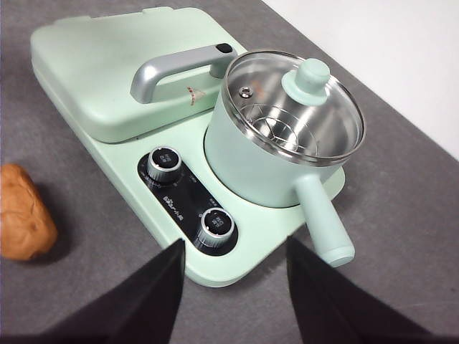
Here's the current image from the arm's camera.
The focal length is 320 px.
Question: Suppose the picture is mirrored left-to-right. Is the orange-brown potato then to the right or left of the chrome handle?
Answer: right

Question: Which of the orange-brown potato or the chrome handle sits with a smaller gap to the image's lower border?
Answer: the orange-brown potato

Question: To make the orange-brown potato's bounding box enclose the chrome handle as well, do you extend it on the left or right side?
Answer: right

